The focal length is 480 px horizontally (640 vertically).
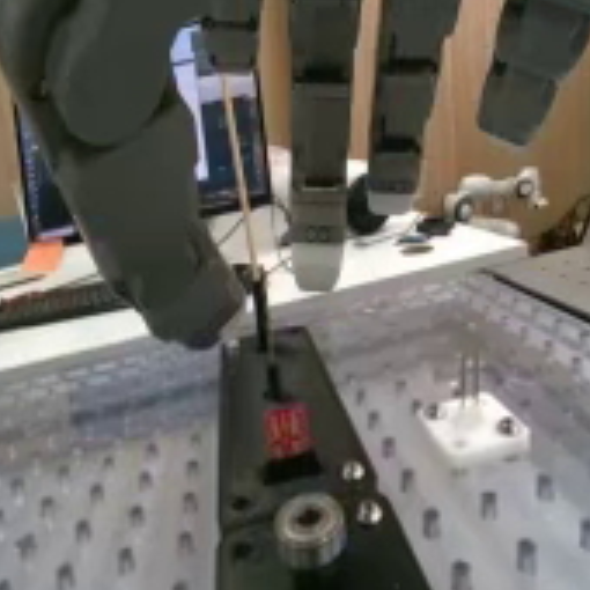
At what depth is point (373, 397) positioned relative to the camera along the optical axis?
27.8 cm

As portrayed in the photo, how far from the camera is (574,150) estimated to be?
2890 mm

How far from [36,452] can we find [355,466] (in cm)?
20.2

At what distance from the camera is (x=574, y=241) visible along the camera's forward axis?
2.909 m

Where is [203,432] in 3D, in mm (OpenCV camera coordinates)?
(-53, 59, 277)

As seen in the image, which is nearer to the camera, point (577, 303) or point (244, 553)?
point (244, 553)

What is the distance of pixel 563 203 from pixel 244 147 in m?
2.628

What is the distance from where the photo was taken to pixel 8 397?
374 millimetres

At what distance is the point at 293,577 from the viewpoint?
16.3 centimetres

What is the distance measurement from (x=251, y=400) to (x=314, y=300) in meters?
0.446

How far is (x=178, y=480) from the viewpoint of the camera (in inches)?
9.43

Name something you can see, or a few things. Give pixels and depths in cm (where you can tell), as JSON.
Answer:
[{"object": "round metal bearing", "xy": [310, 529], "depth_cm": 15.7}, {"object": "thin upright stick", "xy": [237, 168]}]

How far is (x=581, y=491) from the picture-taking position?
18.6 centimetres

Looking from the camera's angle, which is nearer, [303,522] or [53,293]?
[303,522]

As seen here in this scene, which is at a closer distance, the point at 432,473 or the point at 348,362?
the point at 432,473

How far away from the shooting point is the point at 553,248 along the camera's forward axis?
2.929 m

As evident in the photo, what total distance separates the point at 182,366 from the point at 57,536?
158mm

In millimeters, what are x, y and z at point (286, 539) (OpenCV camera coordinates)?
(-3, 59, 155)
